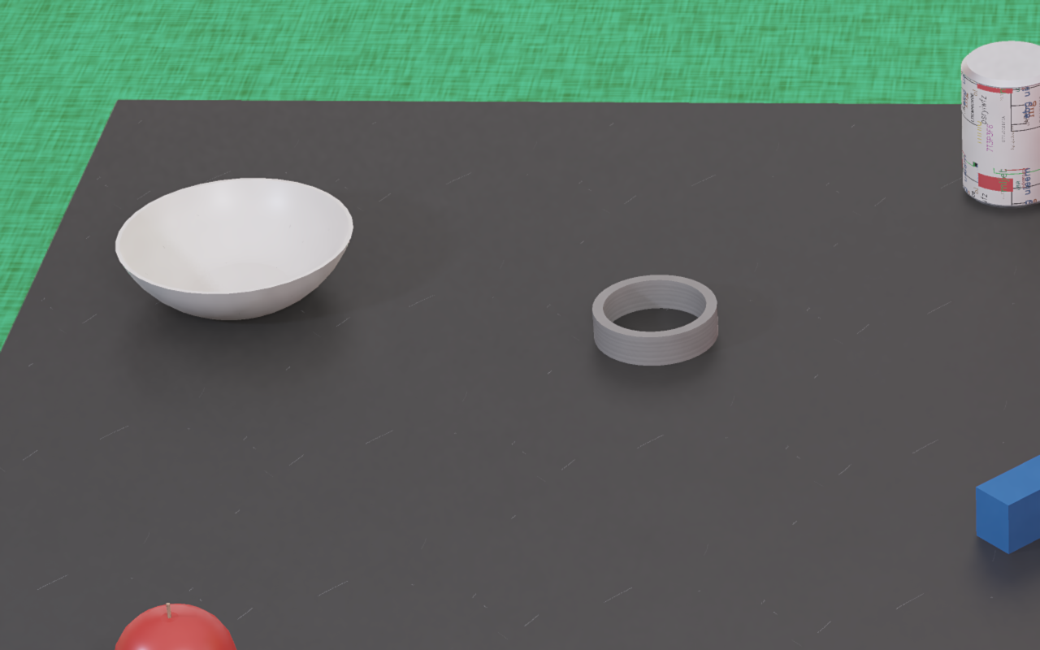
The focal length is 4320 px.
- Please tell me the depth of the spot at pixel (74, 580) as seen from the camera. Answer in a sentence.
- The camera sees the spot at pixel (74, 580) at a depth of 2.94m.
- dist the spot at pixel (948, 96) to the spot at pixel (233, 94)? Answer in a sentence.
- From the spot at pixel (948, 96) to the spot at pixel (233, 94) it is 0.88m.
- Is the spot at pixel (233, 94) nearer to the camera than the bowl located at (235, 246), or the other way round? Answer in a sentence.
- In this photo, of the bowl located at (235, 246) and the spot at pixel (233, 94), the one closer to the camera is the bowl located at (235, 246).
- depth from camera for the spot at pixel (1001, 535)
Answer in a sentence.
- Looking through the camera, the spot at pixel (1001, 535) is about 2.90m away.
- How far are the bowl located at (235, 246) and the spot at pixel (461, 301) from each other? Answer in a sentence.
- The bowl located at (235, 246) and the spot at pixel (461, 301) sit about 0.20m from each other.
- Which of these is closer to the viewer: the spot at pixel (995, 187) or the spot at pixel (948, 96)? Answer in a sentence.
- For the spot at pixel (995, 187) versus the spot at pixel (948, 96), closer to the camera is the spot at pixel (995, 187).
- Can you tell how far the spot at pixel (461, 301) is from the camera? Tell me briefly.
- The depth of the spot at pixel (461, 301) is 3.24m.
